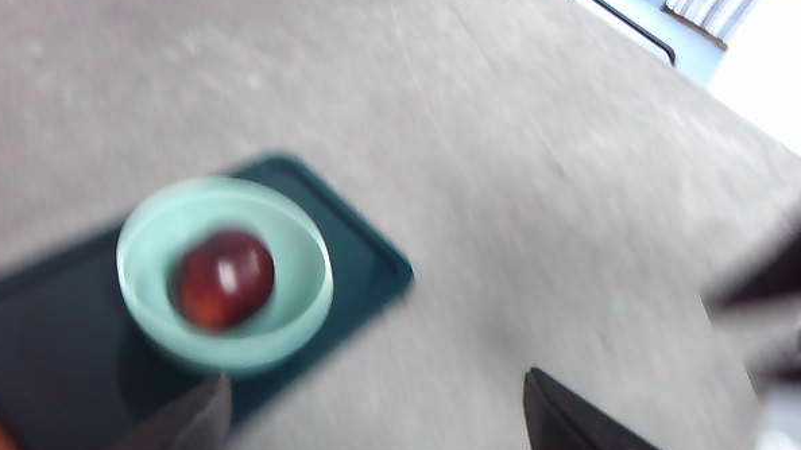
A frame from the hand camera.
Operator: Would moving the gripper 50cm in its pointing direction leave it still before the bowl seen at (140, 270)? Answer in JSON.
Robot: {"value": false}
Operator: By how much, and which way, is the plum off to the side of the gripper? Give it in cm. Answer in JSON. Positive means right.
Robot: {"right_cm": -9.0}
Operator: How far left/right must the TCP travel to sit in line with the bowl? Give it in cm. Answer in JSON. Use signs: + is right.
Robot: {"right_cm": -14.5}
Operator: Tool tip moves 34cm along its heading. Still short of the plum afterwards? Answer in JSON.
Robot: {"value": false}
